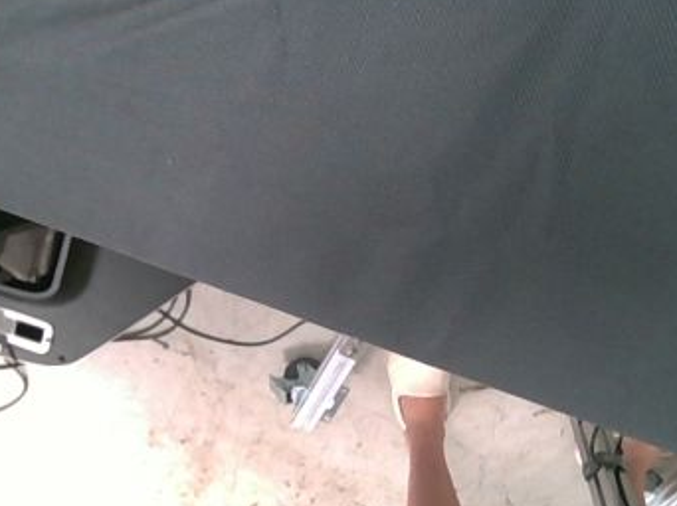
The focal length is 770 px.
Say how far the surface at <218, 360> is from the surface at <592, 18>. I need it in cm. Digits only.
113.2
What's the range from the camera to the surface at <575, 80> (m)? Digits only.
0.215
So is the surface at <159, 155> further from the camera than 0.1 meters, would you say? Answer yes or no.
Yes.
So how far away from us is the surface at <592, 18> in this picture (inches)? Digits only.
8.1
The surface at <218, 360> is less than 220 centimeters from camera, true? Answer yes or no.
Yes.
